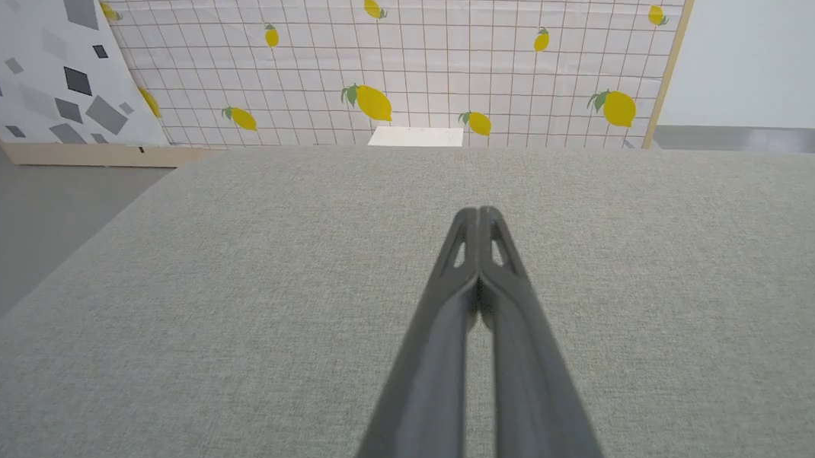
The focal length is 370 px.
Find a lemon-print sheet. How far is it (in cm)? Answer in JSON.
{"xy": [304, 37], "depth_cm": 83.5}
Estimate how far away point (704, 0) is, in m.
0.92
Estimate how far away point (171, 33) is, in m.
0.84
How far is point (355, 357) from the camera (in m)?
0.21
